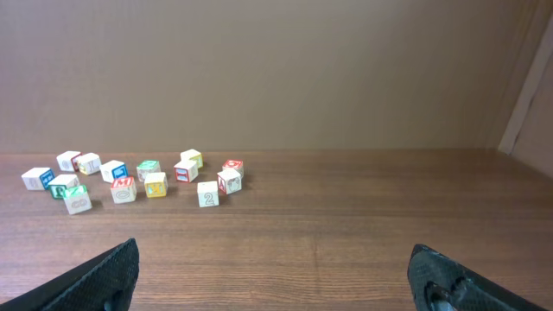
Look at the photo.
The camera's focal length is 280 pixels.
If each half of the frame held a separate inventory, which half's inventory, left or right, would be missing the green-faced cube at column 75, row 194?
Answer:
right
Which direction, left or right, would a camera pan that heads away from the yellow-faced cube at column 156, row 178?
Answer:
right
